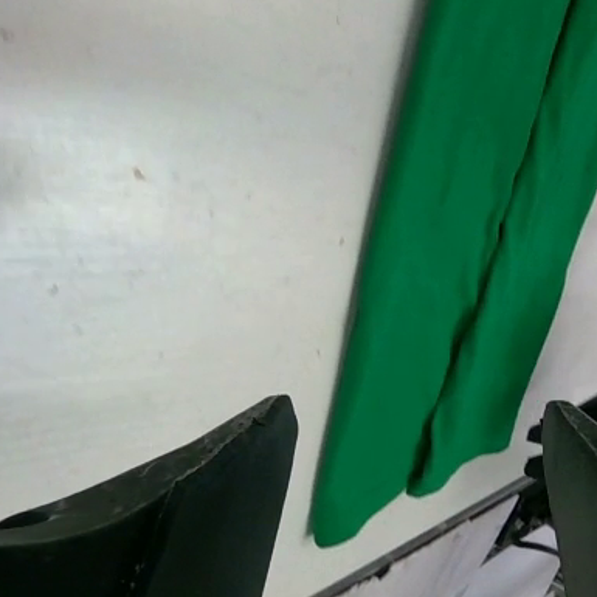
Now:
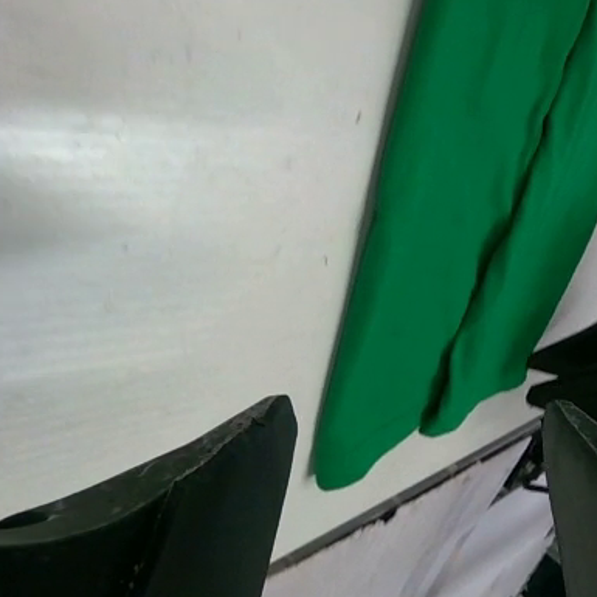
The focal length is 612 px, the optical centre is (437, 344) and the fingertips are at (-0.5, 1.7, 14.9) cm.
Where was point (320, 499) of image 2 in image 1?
[317, 557]
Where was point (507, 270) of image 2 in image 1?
[477, 350]
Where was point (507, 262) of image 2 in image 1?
[476, 344]
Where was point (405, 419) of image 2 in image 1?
[393, 482]
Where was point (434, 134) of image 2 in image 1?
[404, 247]
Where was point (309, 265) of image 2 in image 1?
[304, 358]
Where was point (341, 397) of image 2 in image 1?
[334, 464]
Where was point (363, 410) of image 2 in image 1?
[354, 475]
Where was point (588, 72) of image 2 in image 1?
[534, 185]
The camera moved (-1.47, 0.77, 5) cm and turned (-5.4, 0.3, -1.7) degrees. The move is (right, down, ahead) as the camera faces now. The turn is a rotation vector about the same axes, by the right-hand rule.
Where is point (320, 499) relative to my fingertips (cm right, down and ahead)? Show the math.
Match in image 1: (317, 557)
Lens distortion: small
With the camera's turn undone = (317, 557) rotated by (5.4, -0.3, 1.7) degrees = (312, 491)
Parallax in x = 312 - 320 = -8 px, too small to triangulate
Estimated depth: about 34.0 cm
Right of the camera = (x - centre x) * depth / focal length = (320 - 437) * 34.0 / 612 = -6.5 cm
Down from the camera = (y - centre y) * depth / focal length = (499 - 344) * 34.0 / 612 = 8.6 cm
Offset = (right, down, depth) - fingertips = (-6.5, 8.6, 34.0) - (-0.5, 1.7, 14.9) = (-6.0, 6.9, 19.1) cm
Between the fingers? no
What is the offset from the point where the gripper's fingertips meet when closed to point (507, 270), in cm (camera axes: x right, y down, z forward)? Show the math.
Match in image 1: (477, 350)
Lens distortion: small
With the camera's turn undone = (477, 350) rotated by (5.4, -0.3, 1.7) degrees = (475, 293)
Parallax in x = 475 - 507 = -32 px
Pixels from centre = 475 - 437 = 38 px
Depth = (focal length * move right - pixels from centre * move ahead) / parallax = (612 * (-1.47) - 38 * 5) / (-32) = (-899.64 - 190) / (-32) = -1089.64 / (-32) = 34.1 cm
Right of the camera = (x - centre x) * depth / focal length = (507 - 437) * 34.1 / 612 = 3.9 cm
Down from the camera = (y - centre y) * depth / focal length = (270 - 344) * 34.1 / 612 = -4.1 cm
Offset = (right, down, depth) - fingertips = (3.9, -4.1, 34.1) - (-0.5, 1.7, 14.9) = (4.4, -5.8, 19.2) cm
Between the fingers? no
